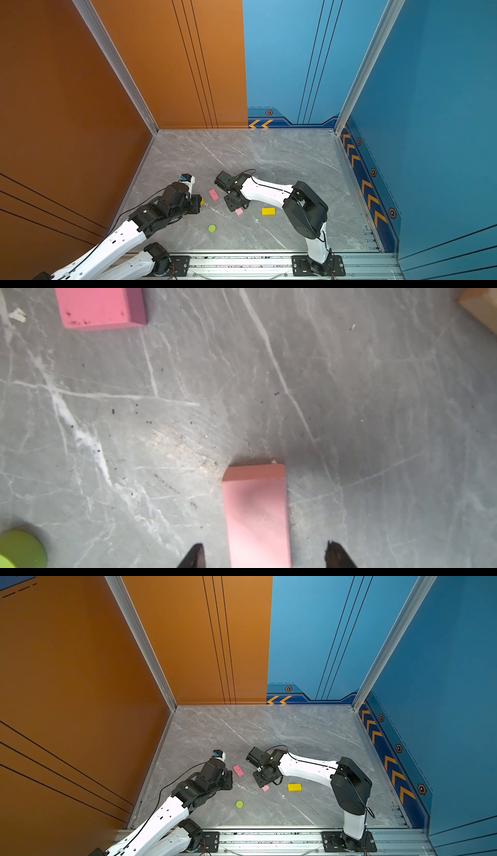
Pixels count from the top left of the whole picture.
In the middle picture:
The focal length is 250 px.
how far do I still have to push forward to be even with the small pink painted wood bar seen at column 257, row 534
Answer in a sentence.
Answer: The gripper's remaining advance to be level with the small pink painted wood bar seen at column 257, row 534 is 0.020 m.
